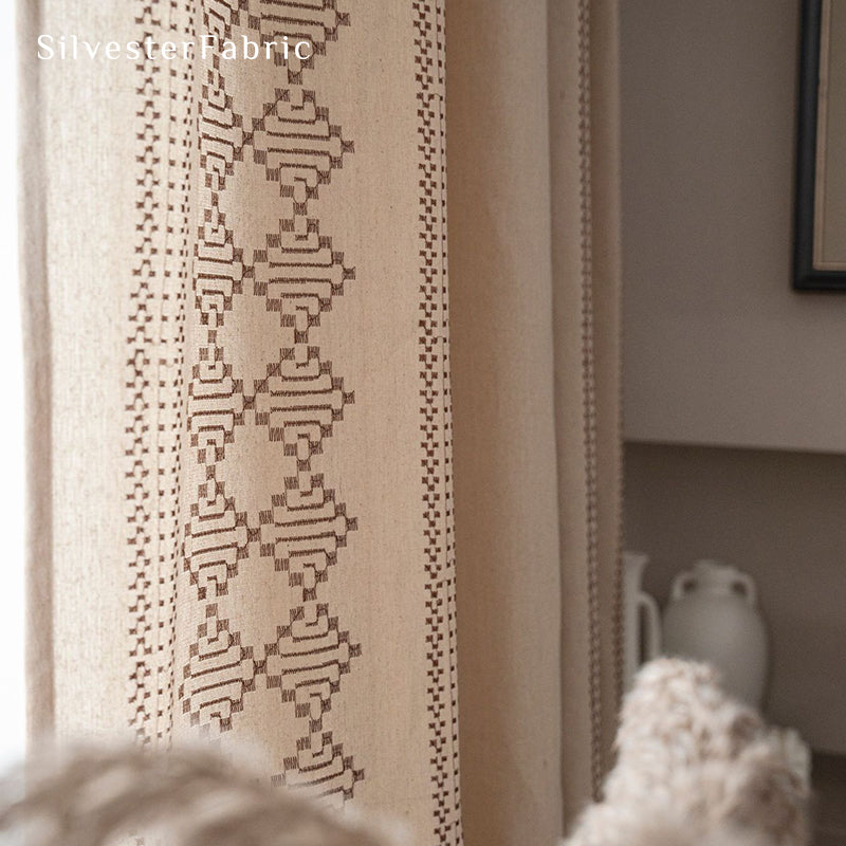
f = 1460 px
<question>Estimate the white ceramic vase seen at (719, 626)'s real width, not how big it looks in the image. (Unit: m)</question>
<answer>0.16</answer>
